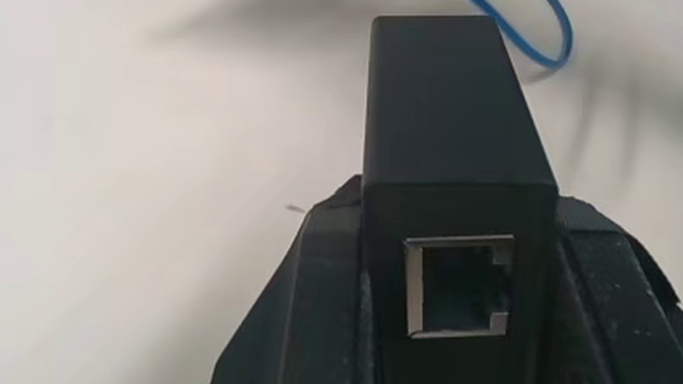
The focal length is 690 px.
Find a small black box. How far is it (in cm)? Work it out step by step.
Pixel: (459, 204)
Endpoints: (365, 268), (551, 268)
Size in the image = 551 - 365 = 186 px
Real size ≈ 2.0 cm
Distance from the camera = focal length * real size / size in the image = 690 * 2.0 / 186 = 7.4 cm
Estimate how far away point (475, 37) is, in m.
0.107
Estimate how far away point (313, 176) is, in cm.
24.2
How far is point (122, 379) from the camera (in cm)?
16.9
